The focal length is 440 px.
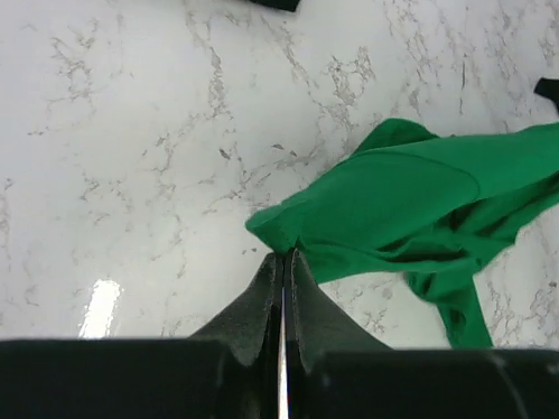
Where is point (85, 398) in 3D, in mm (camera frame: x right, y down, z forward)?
(-14, 14, 32)

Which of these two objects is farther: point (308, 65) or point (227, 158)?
point (308, 65)

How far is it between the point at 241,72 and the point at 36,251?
11.67 inches

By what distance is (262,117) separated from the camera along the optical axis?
1.703ft

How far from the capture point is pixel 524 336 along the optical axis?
1.777ft

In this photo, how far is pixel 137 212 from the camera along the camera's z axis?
0.458m

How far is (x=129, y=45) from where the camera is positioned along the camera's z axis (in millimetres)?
497

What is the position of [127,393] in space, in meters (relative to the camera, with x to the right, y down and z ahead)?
(-0.011, 0.013, 0.032)

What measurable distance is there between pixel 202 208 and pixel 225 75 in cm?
16.4

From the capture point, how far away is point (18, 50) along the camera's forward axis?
465mm

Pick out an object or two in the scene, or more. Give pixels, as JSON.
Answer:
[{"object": "green cloth", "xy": [427, 202]}]

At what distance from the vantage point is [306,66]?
1.803ft

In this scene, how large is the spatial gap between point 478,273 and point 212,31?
1.455 ft

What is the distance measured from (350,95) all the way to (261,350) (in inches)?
20.44

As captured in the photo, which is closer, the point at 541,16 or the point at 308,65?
the point at 308,65

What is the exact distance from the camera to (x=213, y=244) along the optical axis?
471mm

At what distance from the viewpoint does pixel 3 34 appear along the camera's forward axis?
465 millimetres
